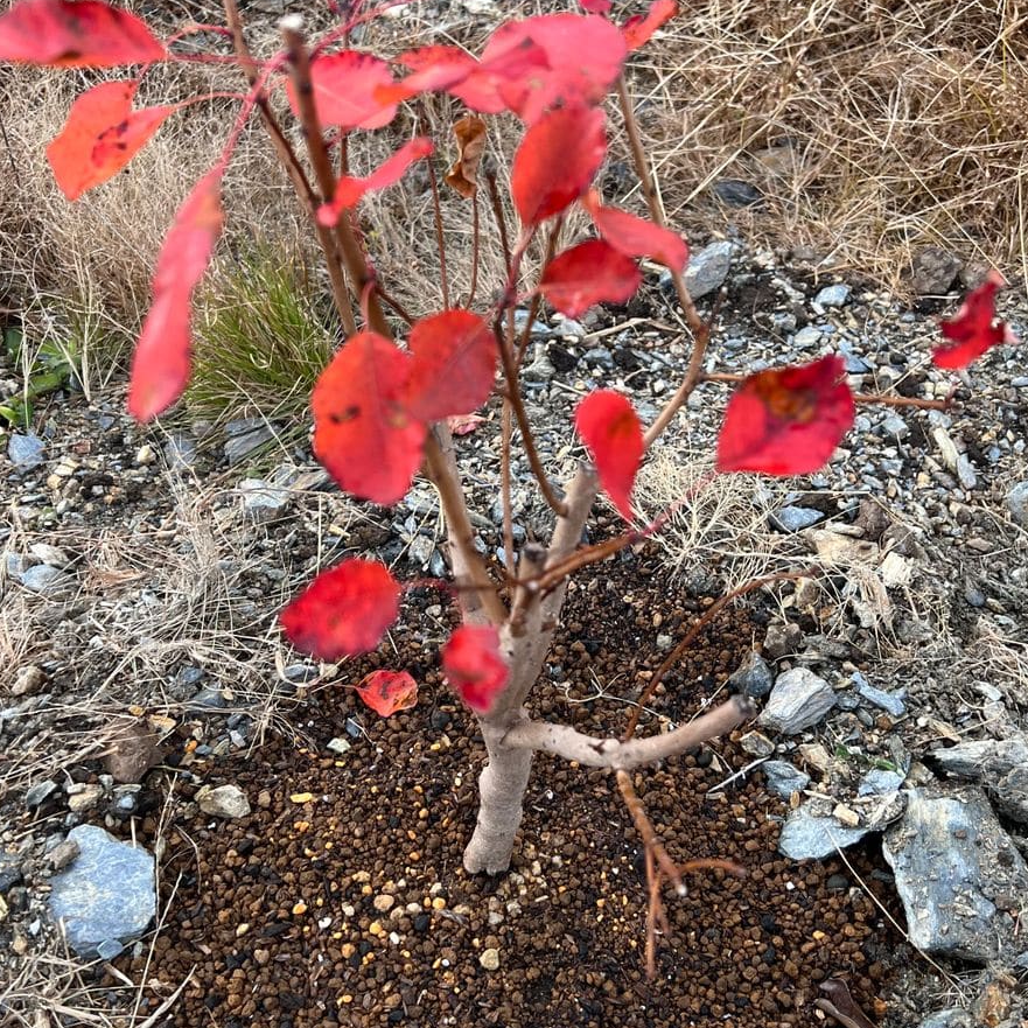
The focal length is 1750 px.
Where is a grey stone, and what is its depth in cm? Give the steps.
Location: (958, 878)
Endpoints: (920, 788), (993, 958)
Size in the image = √((993 - 920)² + (958 - 788)²) = 185 px
Real size ≈ 10.0 cm
Distance from the camera = focal length × real size / size in the image = 1750 × 10.0 / 185 = 94.6 cm
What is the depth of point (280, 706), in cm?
104.9
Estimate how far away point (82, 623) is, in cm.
109.5
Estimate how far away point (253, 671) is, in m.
1.060
